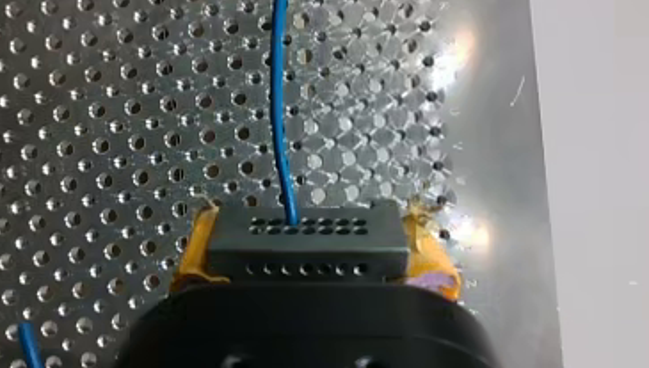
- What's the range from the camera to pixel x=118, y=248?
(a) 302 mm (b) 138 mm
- a
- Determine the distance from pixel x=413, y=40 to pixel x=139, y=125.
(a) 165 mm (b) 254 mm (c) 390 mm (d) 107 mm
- a
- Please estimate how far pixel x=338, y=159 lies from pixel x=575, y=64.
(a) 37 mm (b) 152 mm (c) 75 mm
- b
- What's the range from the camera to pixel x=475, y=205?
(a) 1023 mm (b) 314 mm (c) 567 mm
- b
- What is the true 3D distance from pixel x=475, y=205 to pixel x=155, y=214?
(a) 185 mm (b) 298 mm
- a
